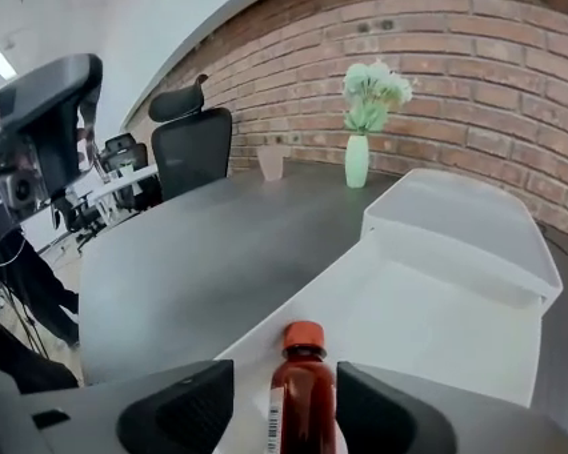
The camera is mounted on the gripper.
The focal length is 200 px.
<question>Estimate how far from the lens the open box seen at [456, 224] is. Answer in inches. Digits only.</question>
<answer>6.4</answer>
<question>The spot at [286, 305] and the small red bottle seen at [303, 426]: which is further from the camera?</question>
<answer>spot at [286, 305]</answer>
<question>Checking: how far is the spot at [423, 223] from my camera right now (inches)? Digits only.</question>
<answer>6.7</answer>
